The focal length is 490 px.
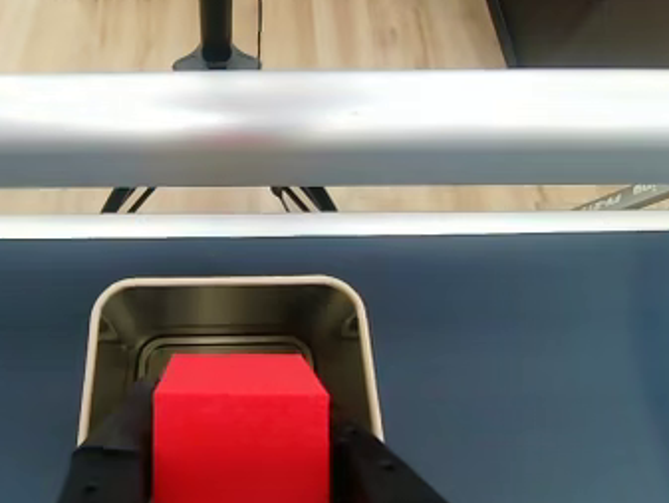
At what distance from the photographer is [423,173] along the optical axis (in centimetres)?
20.1

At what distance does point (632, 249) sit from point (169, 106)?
240mm

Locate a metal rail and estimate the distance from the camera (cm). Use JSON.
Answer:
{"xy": [231, 130], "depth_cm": 16.8}

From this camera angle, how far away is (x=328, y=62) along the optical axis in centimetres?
151.1

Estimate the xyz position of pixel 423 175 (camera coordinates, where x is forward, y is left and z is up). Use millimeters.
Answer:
(202, -33, 29)

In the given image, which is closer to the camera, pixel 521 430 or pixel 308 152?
pixel 308 152

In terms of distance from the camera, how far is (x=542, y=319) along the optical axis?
0.265 meters

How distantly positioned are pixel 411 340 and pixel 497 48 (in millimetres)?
1622

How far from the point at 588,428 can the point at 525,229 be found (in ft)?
0.311

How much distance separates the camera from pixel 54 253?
8.88 inches

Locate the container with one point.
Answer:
(116, 311)

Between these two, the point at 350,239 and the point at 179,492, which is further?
the point at 350,239

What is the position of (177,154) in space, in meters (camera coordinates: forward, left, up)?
(0.167, 0.056, 0.035)

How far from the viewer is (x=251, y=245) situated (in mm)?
247

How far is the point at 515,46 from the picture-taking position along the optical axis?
63.73 inches

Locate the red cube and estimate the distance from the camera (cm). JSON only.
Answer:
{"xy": [239, 462], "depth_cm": 11.2}

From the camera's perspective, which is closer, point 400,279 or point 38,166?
point 38,166

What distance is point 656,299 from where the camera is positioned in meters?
0.279

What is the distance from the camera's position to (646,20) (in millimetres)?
1199
